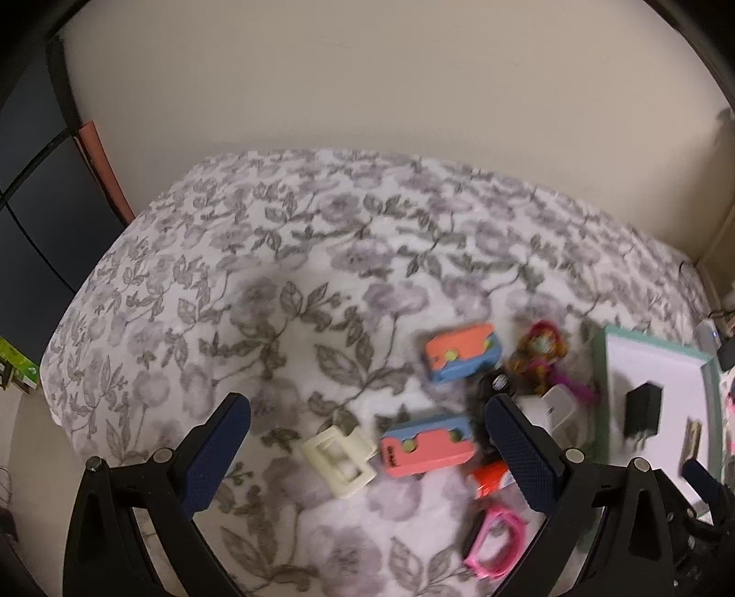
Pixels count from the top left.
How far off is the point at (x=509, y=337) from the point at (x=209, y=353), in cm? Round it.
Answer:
31 cm
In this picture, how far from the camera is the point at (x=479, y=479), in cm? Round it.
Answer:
17 cm
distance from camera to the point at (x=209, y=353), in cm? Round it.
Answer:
27 cm
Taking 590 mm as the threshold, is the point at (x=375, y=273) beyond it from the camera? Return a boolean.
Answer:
false
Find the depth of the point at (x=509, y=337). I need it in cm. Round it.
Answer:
25 cm
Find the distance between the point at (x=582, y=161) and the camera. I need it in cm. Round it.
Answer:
34 cm
